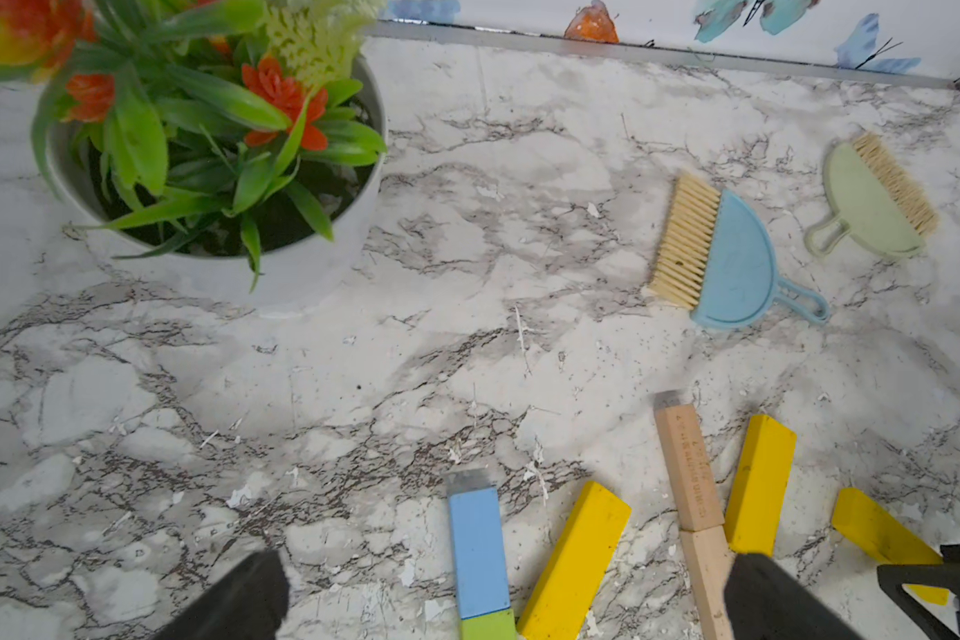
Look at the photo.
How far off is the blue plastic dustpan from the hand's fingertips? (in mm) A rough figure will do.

354 mm

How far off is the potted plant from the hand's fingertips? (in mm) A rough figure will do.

149 mm

